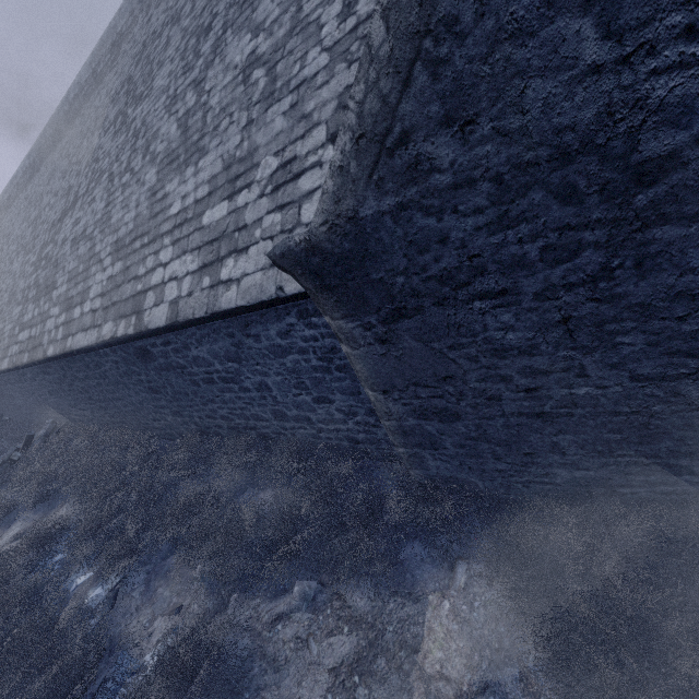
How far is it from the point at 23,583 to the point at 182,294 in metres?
5.51

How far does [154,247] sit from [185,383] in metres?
2.27

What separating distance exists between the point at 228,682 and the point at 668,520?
423 cm

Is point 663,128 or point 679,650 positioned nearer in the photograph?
point 663,128

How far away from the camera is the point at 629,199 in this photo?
1.75m

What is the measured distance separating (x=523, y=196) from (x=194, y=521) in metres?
5.69

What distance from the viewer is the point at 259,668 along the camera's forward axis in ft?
11.1

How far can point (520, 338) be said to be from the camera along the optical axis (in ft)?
7.97

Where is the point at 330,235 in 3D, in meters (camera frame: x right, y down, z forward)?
(-0.13, -0.80, 2.44)

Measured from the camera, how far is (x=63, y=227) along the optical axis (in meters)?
8.88

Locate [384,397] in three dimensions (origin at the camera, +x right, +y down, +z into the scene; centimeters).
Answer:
(34, 45, 332)

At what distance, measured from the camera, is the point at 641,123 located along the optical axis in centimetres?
157

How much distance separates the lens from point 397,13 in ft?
5.52

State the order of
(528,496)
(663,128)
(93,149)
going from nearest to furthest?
(663,128), (528,496), (93,149)

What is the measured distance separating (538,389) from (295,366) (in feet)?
8.97

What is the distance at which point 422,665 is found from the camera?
288cm

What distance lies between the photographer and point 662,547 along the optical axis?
2578 millimetres

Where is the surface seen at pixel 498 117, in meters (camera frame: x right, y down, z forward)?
(0.74, -1.16, 1.74)

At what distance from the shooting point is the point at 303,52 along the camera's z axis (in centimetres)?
382

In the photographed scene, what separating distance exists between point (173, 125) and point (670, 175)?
6532 millimetres

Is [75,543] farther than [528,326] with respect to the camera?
Yes

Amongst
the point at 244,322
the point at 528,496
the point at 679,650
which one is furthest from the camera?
the point at 244,322

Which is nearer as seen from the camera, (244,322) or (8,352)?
(244,322)
